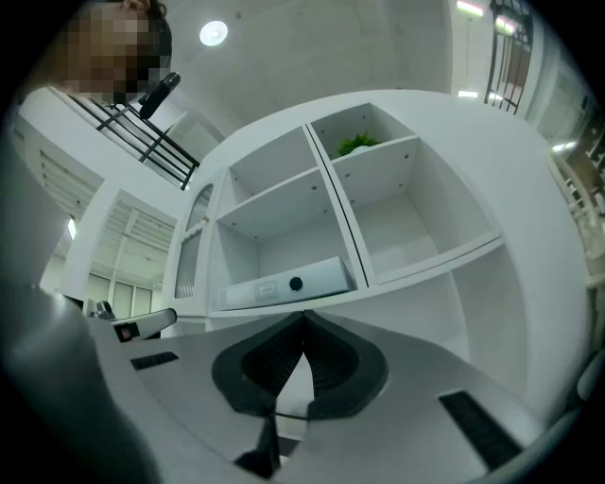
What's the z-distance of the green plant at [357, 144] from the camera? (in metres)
0.414 metres
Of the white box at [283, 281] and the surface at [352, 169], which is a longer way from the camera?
the surface at [352, 169]
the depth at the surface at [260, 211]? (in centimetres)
46.1 centimetres
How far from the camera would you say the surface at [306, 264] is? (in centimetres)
52.3 centimetres
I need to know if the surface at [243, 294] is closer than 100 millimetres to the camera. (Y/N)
N
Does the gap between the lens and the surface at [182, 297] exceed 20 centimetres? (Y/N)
Y
